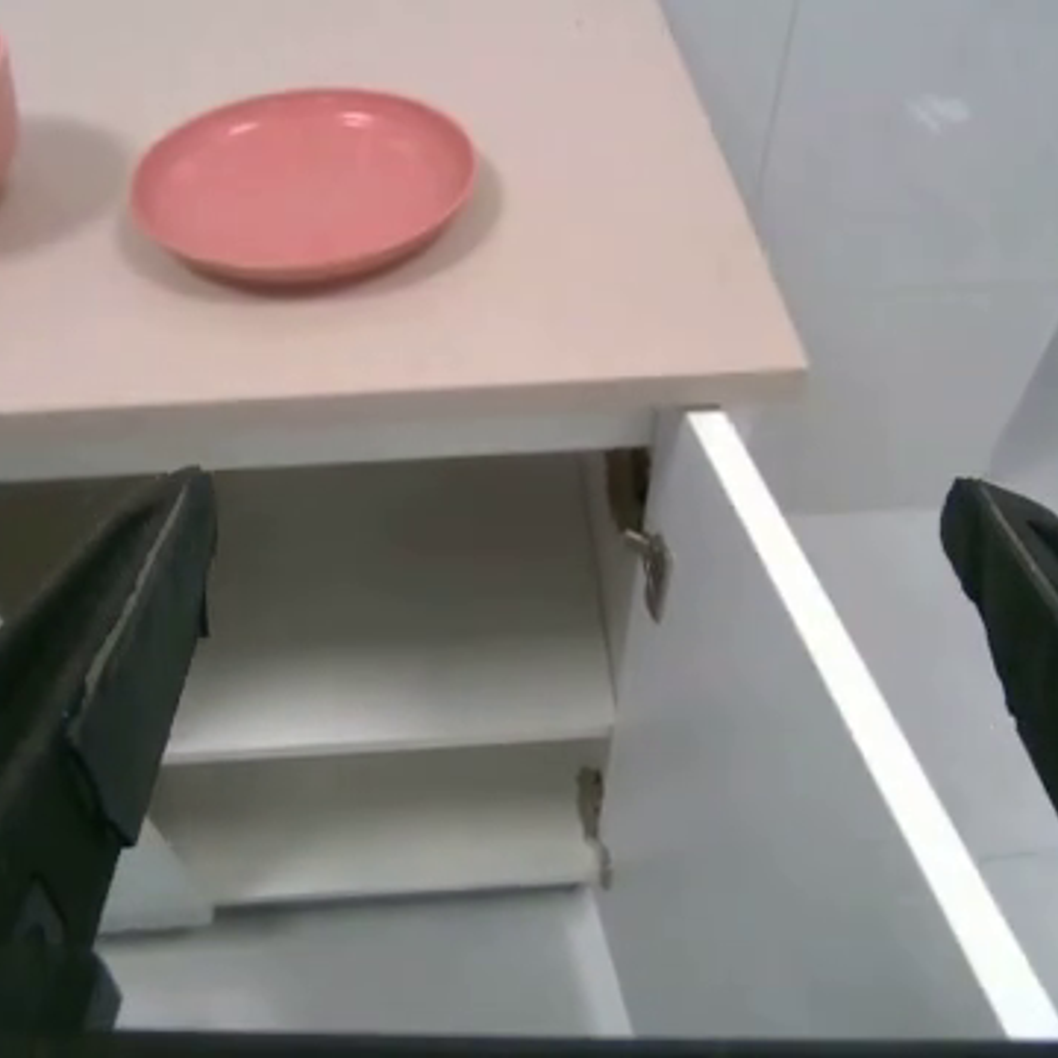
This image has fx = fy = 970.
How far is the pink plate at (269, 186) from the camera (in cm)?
47.9
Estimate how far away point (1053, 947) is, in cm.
97.1
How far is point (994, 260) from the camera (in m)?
1.111
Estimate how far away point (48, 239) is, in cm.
47.0
